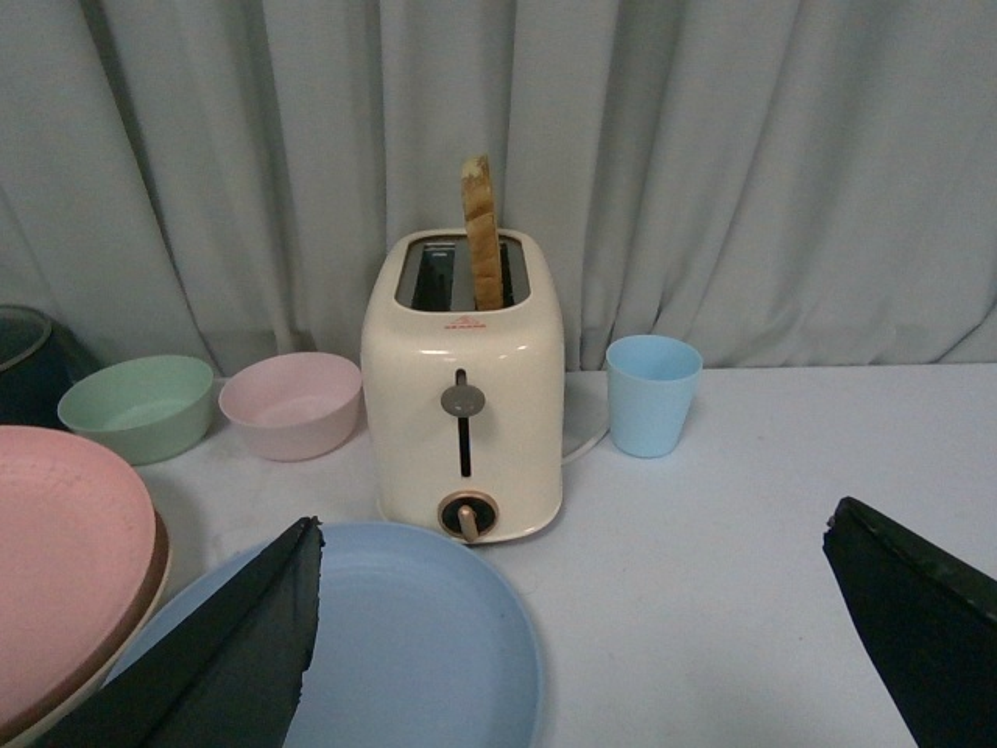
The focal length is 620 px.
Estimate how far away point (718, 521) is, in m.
0.462
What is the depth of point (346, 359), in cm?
60.7
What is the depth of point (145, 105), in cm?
47.0
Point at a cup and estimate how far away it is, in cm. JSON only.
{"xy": [653, 395], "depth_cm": 47.8}
